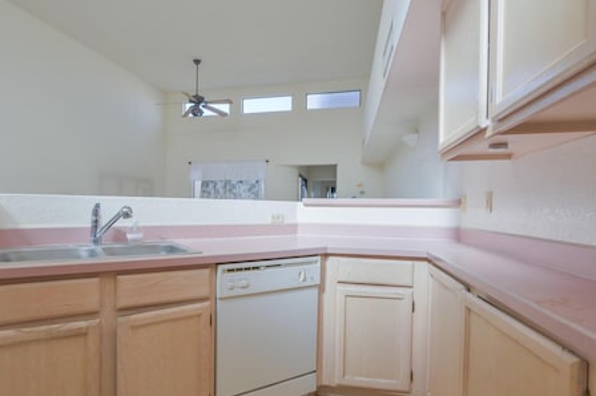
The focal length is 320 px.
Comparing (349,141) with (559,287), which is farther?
(349,141)

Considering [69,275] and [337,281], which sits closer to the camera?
[69,275]

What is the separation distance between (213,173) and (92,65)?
104 inches

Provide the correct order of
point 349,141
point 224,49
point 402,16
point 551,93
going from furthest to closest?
point 349,141 → point 224,49 → point 402,16 → point 551,93

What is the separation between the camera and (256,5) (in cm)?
369

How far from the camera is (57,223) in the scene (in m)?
1.51

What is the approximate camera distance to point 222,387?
4.61 ft

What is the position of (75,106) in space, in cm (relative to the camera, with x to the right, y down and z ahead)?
(-318, -128, 434)

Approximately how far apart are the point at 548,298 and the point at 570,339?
0.73 feet

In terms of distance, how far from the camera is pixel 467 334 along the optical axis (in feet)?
3.70

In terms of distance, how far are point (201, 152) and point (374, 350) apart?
5584 millimetres

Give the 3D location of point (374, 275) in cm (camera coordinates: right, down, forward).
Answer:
(40, 42, 176)

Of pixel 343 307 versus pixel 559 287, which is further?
pixel 343 307

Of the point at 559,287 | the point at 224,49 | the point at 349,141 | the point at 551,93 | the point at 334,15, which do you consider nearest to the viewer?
the point at 551,93

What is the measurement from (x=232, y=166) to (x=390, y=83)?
4423mm

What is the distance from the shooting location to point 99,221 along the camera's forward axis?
5.12ft

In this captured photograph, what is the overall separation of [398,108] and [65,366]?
112 inches

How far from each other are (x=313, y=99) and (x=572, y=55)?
5693mm

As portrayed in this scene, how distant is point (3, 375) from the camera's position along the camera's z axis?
0.94 m

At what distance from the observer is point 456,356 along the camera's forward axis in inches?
48.8

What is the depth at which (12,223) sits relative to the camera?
1.40 m

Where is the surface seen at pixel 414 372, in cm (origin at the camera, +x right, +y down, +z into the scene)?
(59, 92, 171)

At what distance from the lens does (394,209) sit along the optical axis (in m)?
2.31
